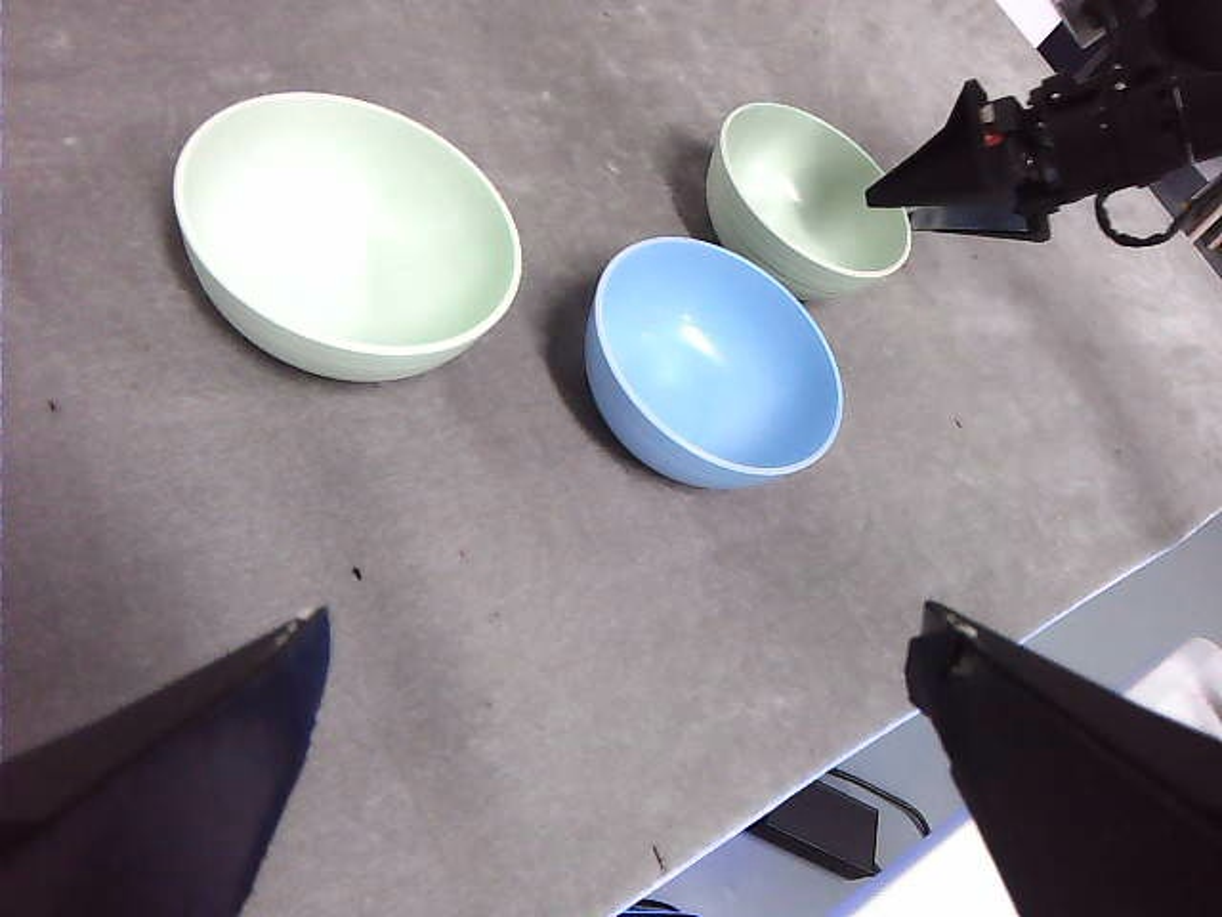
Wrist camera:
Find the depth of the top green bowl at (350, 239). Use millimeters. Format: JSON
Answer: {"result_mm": 407}
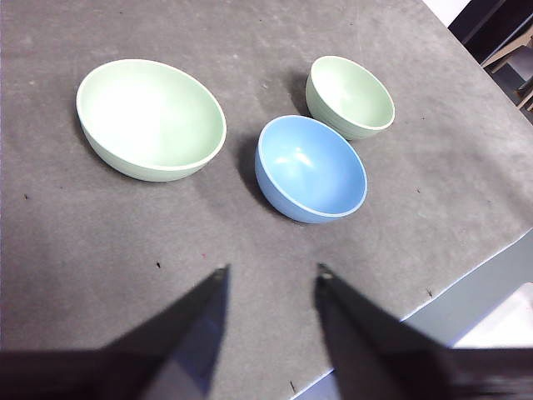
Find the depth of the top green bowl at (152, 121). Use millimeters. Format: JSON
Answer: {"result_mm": 414}
